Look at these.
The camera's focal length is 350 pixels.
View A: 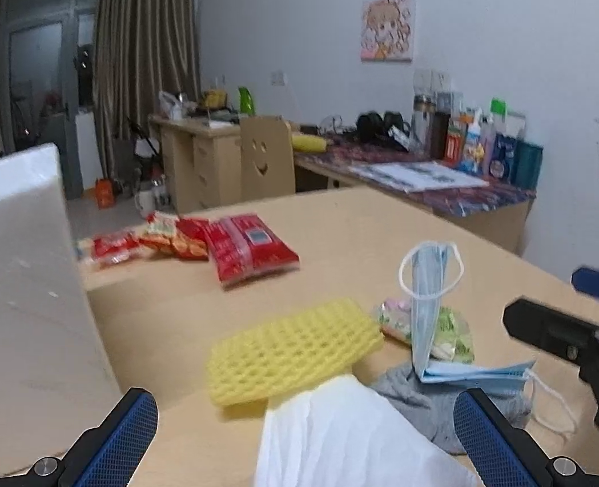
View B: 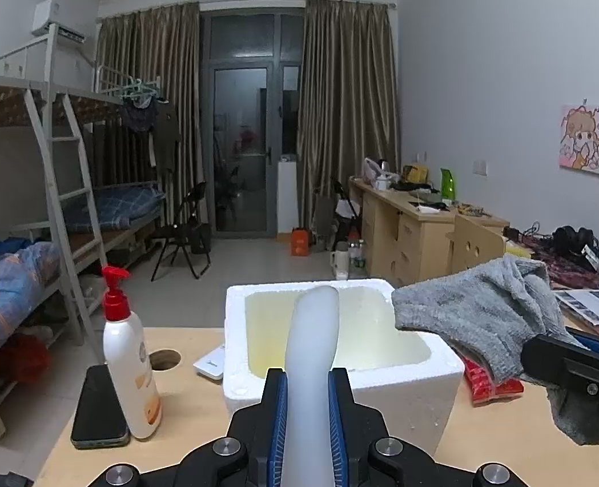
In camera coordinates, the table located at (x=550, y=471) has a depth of 0.8 ft.
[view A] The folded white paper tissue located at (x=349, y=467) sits 0.4 ft from the camera.
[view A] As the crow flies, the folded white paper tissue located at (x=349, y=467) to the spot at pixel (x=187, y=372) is 0.5 ft.
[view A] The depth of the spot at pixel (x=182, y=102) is 8.7 ft.
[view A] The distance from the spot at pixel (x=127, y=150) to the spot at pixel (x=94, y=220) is 2.2 ft.
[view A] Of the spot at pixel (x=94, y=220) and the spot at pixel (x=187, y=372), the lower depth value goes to the spot at pixel (x=187, y=372).
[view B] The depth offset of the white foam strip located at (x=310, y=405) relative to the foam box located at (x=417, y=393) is -0.4 ft.
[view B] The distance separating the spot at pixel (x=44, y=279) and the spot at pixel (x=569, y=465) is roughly 6.1 ft.
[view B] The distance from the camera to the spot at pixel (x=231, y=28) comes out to 11.0 ft.
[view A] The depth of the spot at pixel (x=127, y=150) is 9.0 ft.
